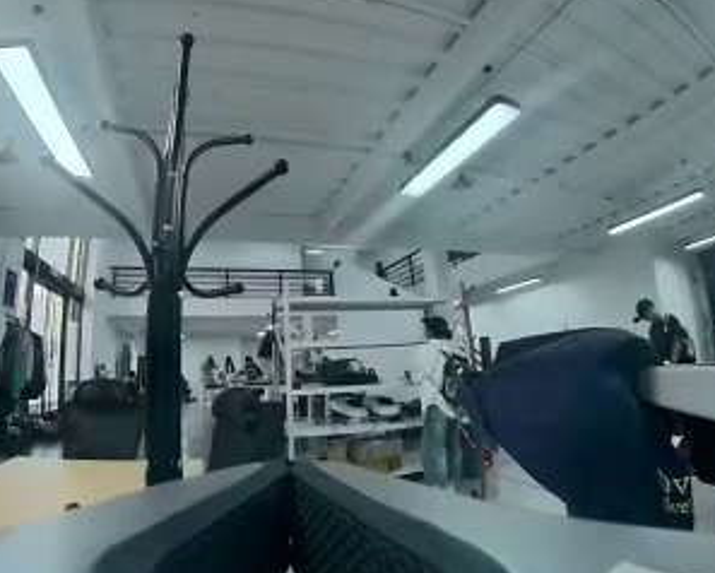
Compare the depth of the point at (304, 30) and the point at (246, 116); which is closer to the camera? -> point at (304, 30)
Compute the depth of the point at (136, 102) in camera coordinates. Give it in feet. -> 6.1
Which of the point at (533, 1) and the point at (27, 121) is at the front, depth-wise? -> point at (533, 1)
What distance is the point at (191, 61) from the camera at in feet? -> 5.5
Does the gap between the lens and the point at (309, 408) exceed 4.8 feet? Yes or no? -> Yes.
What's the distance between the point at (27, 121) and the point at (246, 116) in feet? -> 5.1
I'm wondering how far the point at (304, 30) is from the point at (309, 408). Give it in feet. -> 10.4
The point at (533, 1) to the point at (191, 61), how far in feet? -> 5.7
